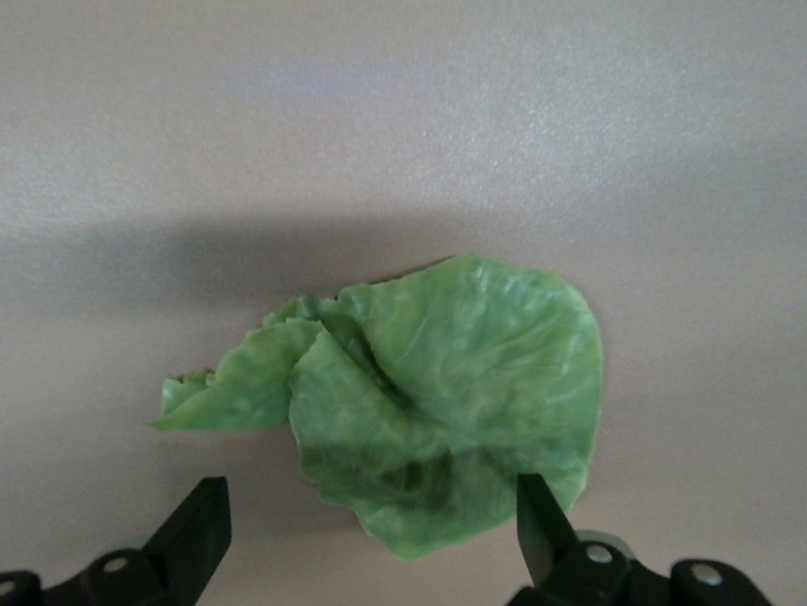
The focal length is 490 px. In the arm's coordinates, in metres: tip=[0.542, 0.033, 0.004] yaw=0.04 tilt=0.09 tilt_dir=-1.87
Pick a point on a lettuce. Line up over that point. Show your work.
Lettuce: pixel (435, 384)
Where the gripper would land: (374, 480)
Error right in the picture ≈ 0.020 m
Error up in the picture ≈ 0.032 m
Picture right, in the arm's axes = (cos(yaw), sin(yaw)) = (cos(0.04), sin(0.04)) = (0.999, 0.040)
Picture up, in the arm's axes = (-sin(yaw), cos(yaw)) = (-0.040, 0.999)
Move = error right × picture right + error up × picture up = 0.020 × (0.999, 0.040) + 0.032 × (-0.040, 0.999) = (0.019, 0.033) m
Target = tip + move = (0.542, 0.033) + (0.019, 0.033) = (0.561, 0.066) m
Length of the move = √(0.019² + 0.033²) = 0.038 m
Lined up before the move (within 0.02 m)? 0.038 ≥ 0.02, so no
